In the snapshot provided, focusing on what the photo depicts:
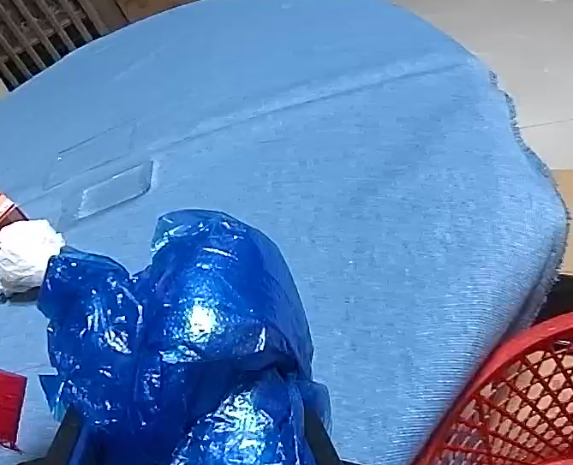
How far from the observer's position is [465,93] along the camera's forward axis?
35.4 cm

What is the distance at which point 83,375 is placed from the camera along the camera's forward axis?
0.348ft

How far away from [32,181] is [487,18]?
167.6 cm

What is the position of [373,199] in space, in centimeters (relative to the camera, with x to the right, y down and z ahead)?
(5.2, -2.0, 30.8)

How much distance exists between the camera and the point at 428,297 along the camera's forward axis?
0.812ft

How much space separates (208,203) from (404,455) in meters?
0.222

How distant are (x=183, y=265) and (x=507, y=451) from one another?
288 millimetres

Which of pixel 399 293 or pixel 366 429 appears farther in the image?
pixel 399 293

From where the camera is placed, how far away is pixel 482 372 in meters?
0.258

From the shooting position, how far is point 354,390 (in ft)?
0.741

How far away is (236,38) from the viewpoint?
1.856 feet

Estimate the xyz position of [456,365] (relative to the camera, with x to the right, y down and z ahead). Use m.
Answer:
(0.078, 0.057, 0.223)

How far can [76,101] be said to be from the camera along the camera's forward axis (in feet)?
2.014

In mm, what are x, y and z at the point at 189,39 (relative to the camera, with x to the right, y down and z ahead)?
(-112, -241, 616)

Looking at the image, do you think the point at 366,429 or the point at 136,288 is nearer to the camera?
the point at 136,288

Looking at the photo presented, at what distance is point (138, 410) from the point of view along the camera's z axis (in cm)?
10.2

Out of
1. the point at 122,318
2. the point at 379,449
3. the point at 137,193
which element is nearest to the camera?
the point at 122,318

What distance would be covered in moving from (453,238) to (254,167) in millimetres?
159

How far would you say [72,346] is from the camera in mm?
110

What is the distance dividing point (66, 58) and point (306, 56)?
508 millimetres

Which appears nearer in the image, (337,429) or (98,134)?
(337,429)

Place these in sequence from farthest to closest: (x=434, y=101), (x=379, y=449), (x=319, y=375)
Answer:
(x=434, y=101) > (x=319, y=375) > (x=379, y=449)
